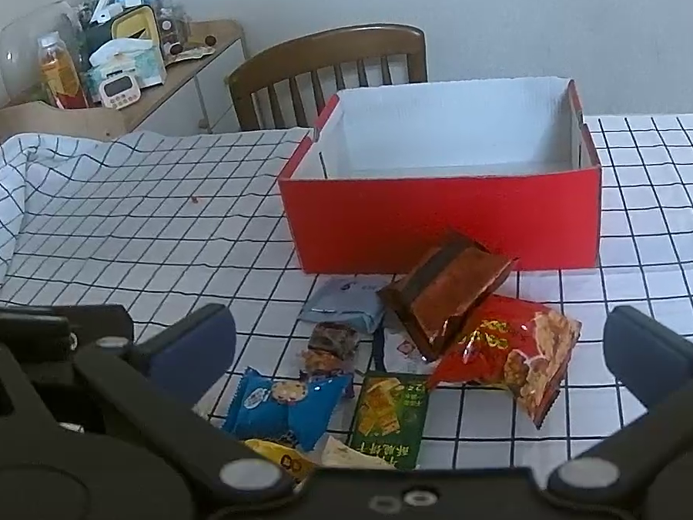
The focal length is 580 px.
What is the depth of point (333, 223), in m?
0.507
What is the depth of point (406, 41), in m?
1.259
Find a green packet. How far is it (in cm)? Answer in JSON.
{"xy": [389, 417], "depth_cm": 36.7}
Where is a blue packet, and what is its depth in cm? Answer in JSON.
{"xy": [282, 410], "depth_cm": 36.0}
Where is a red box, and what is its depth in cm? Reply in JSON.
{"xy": [492, 160], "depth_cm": 68.7}
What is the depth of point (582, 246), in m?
0.492
